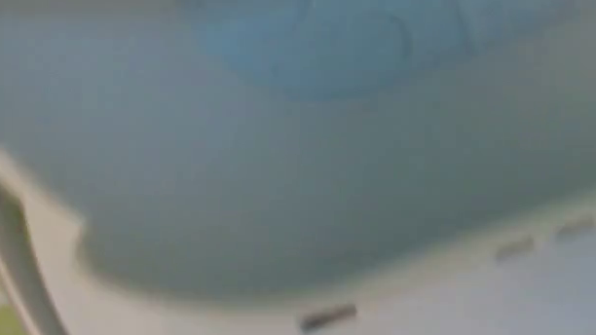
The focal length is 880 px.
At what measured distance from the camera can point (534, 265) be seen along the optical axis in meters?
0.116

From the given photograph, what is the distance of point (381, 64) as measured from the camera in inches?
4.53

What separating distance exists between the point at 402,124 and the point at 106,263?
0.144 feet

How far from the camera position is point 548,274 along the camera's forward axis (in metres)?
0.116

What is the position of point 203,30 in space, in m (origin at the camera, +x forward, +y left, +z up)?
(0.114, 0.012, 0.017)

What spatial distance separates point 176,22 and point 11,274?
6.2cm

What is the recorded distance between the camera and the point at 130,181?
84 millimetres

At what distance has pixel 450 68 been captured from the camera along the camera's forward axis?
11.4 cm

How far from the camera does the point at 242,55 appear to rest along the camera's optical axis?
0.115 metres

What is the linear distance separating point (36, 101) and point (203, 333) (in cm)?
5.5

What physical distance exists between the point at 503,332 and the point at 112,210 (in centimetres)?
6.3

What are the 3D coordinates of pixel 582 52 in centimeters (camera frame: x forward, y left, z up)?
(10.2, -3.4, 1.4)

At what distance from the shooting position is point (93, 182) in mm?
79

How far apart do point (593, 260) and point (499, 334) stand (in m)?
0.017

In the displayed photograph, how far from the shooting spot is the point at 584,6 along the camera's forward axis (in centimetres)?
10.9

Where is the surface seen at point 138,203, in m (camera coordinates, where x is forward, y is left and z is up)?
(0.083, 0.014, -0.003)

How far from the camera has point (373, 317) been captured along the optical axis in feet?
0.397
